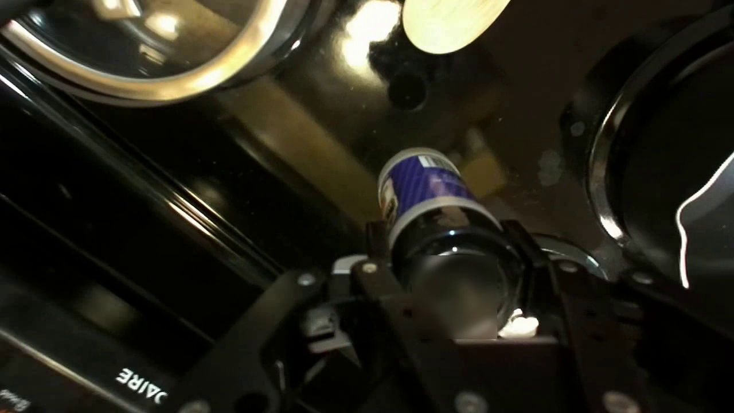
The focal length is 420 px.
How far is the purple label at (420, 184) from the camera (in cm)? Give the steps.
Actual span ≈ 4.0 cm
Endpoints: (381, 197), (457, 173)
Span in pixels = √((457 - 381)² + (197 - 173)²) = 80 px
Distance from the camera = focal length · actual span / span in pixels = 420 · 4.0 / 80 = 21.0 cm
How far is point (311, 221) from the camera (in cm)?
39.5
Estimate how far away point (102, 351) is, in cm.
27.4
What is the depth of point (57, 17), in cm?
21.4
